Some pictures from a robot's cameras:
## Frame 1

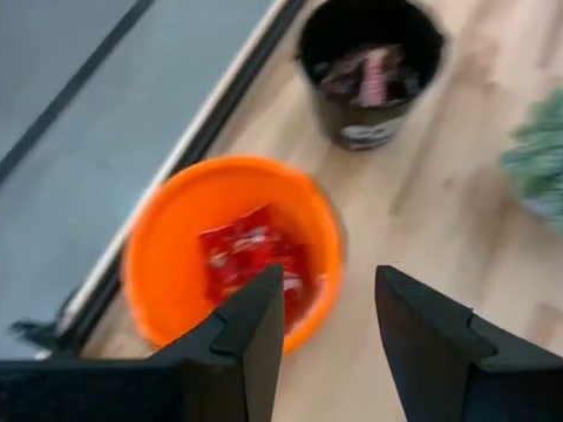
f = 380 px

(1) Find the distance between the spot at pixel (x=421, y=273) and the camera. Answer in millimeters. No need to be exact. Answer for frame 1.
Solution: Approximately 404 mm
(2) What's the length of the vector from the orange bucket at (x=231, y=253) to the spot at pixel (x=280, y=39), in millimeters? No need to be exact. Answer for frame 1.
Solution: Approximately 320 mm
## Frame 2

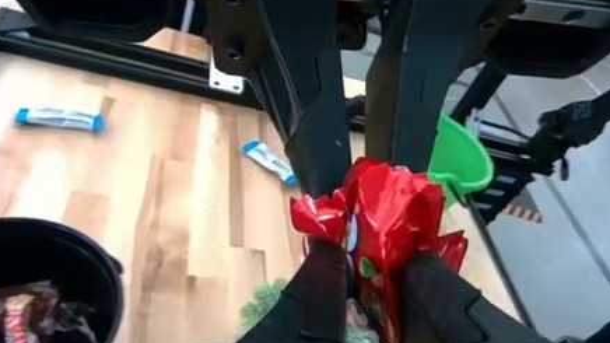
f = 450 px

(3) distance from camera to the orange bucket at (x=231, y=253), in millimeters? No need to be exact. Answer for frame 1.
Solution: Approximately 370 mm
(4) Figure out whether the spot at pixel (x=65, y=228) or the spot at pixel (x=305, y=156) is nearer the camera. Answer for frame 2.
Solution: The spot at pixel (x=305, y=156)
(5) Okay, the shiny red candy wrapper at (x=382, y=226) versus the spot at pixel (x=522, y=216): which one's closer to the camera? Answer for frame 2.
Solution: The shiny red candy wrapper at (x=382, y=226)
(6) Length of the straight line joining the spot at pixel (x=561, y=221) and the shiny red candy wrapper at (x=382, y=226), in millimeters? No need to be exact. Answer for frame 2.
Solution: Approximately 2748 mm
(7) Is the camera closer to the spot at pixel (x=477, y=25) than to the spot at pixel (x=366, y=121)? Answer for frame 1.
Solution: No
